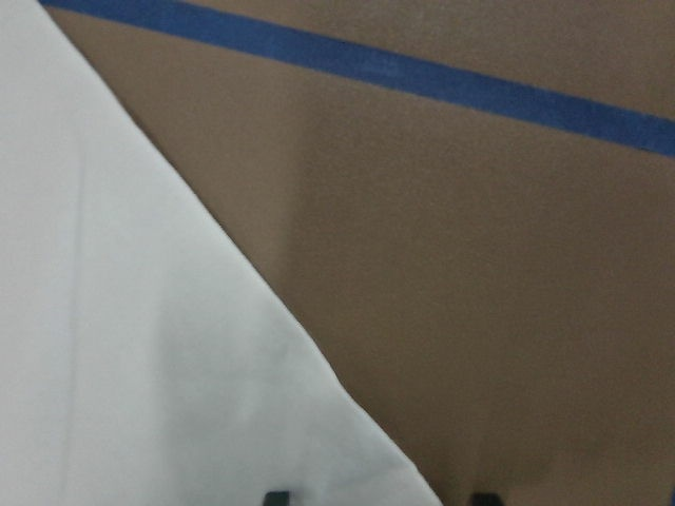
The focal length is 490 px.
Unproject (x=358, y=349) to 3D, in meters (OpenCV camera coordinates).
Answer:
(0.006, 0.029, 0.145)

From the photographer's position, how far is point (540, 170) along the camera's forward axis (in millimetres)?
142

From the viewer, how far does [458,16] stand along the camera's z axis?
14.0 centimetres

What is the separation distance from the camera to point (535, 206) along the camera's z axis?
0.142m

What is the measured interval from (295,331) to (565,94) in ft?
0.342

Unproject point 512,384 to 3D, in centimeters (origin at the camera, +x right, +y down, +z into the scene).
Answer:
(5.2, 4.0, 14.5)

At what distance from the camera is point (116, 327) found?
145 millimetres

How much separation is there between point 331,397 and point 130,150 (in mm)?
94

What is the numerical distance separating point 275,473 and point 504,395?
7.2 cm

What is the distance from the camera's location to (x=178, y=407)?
146 mm

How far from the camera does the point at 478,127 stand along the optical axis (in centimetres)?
14.1

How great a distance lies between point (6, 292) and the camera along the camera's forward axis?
145 mm

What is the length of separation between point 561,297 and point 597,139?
0.047m

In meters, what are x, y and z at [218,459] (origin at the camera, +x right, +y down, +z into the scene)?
(-0.036, 0.062, 0.147)

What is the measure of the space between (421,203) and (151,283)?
0.083 meters

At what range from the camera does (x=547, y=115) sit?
0.141 metres

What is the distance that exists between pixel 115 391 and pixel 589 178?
0.153 meters

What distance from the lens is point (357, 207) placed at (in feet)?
0.469
